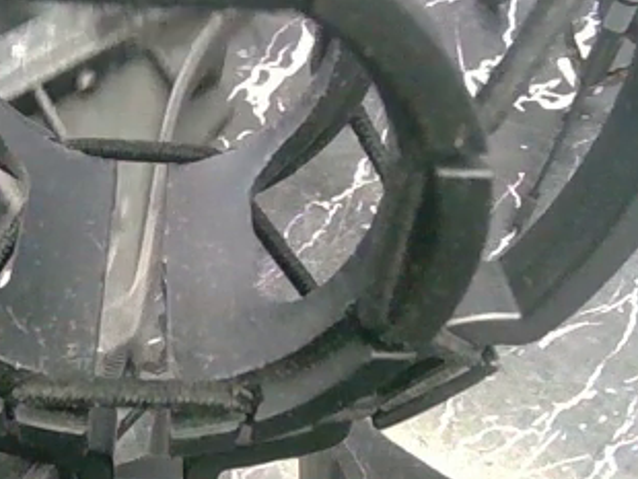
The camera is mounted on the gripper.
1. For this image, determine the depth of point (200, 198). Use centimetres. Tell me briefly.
About 11.8 centimeters.
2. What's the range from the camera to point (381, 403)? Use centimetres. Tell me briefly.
Roughly 10.1 centimeters from the viewpoint.
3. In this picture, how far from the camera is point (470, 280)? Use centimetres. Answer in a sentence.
I'd say 8.3 centimeters.
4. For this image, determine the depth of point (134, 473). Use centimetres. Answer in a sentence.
The depth is 11.7 centimeters.
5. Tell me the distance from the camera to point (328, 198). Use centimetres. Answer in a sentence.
Point (328, 198) sits about 47.4 centimeters away.
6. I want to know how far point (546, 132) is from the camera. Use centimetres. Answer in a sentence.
It's roughly 48.5 centimeters from the lens.
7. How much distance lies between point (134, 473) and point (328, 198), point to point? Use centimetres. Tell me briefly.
~36.3 centimeters
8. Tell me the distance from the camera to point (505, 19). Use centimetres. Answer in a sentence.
I'd say 51.5 centimeters.
